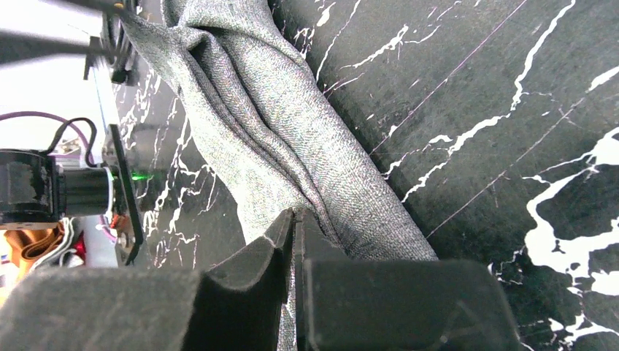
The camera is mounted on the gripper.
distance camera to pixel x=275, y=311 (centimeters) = 10.3
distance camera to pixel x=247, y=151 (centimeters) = 15.5
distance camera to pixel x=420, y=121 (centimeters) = 11.8
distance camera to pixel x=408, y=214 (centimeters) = 12.0
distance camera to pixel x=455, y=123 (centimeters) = 10.9
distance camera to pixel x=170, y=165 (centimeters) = 29.7
